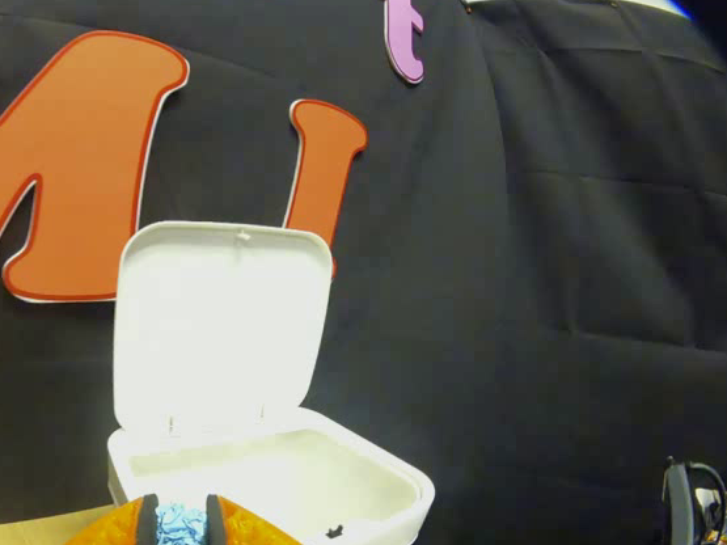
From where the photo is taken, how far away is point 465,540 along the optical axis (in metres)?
0.657

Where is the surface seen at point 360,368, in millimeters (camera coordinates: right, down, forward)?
(1, 174, 673)

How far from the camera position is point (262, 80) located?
1.432 feet

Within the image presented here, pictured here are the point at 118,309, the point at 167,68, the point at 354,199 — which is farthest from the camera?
the point at 354,199

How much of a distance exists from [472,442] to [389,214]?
19.10 inches

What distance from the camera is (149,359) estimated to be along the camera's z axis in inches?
10.65

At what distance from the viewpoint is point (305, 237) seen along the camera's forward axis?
33.7cm

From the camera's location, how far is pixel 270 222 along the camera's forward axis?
0.490 metres

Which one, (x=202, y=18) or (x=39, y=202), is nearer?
(x=39, y=202)

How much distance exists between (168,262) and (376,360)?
48.5cm

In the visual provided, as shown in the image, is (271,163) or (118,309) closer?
(118,309)

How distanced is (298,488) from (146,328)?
23.1 cm

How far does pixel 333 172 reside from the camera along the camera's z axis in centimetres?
55.7

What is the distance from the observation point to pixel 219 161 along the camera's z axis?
0.413 meters

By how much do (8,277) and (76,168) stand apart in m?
0.127

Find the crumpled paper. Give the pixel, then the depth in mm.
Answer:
[181, 544], 94 mm

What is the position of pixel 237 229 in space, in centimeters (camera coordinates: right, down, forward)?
(-9.0, -3.6, 29.6)

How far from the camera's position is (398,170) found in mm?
681
